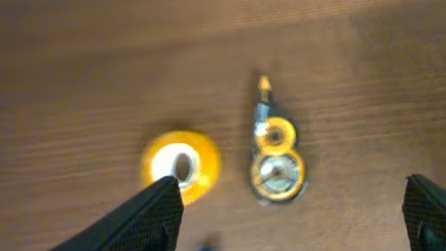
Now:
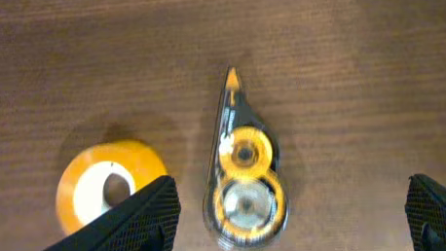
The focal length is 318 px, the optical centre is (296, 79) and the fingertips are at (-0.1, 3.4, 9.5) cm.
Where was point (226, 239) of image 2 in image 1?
[262, 199]
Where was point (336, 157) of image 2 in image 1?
[341, 138]
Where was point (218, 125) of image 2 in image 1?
[254, 116]
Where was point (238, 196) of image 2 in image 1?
[270, 166]
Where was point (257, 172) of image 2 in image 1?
[284, 149]
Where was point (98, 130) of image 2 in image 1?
[168, 123]
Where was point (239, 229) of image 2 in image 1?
[271, 190]
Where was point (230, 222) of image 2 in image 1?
[265, 185]
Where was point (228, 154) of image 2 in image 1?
[263, 136]
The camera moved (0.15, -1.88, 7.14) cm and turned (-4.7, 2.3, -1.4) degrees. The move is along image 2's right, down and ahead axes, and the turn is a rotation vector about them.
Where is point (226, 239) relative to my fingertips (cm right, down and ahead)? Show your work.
In image 1: (262, 199)
Lens distortion: small
Without the rotation = (262, 199) rotated by (4.7, -2.3, 1.4) degrees = (248, 170)
Shift in y = 170 - 239 = -69 px
Pixels from centre = 170 - 79 = 91 px
Depth = (focal length · move down - pixels from centre · move ahead) / shift = (318 · (-1.88) - 91 · 7.14) / (-69) = (-597.84 - 649.74) / (-69) = -1247.58 / (-69) = 18.1 cm
Right of the camera = (x - centre x) · depth / focal length = (226 - 296) · 18.1 / 318 = -4.0 cm
Down from the camera = (y - centre y) · depth / focal length = (239 - 79) · 18.1 / 318 = 9.1 cm
Offset = (right, down, depth) - fingertips = (-4.0, 9.1, 18.1) - (-0.1, 3.4, 9.5) = (-3.9, 5.7, 8.6) cm
Between the fingers? no
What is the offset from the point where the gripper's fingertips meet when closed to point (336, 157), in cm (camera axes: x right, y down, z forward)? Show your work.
In image 1: (341, 138)
Lens distortion: small
Without the rotation = (341, 138) rotated by (4.7, -2.3, 1.4) degrees = (326, 112)
Shift in y = 112 - 157 = -45 px
Pixels from centre = 112 - 79 = 33 px
Depth = (focal length · move down - pixels from centre · move ahead) / shift = (318 · (-1.88) - 33 · 7.14) / (-45) = (-597.84 - 235.62) / (-45) = -833.46 / (-45) = 18.5 cm
Right of the camera = (x - centre x) · depth / focal length = (336 - 296) · 18.5 / 318 = 2.3 cm
Down from the camera = (y - centre y) · depth / focal length = (157 - 79) · 18.5 / 318 = 4.5 cm
Offset = (right, down, depth) - fingertips = (2.3, 4.5, 18.5) - (-0.1, 3.4, 9.5) = (2.4, 1.1, 9.0) cm
Between the fingers? no
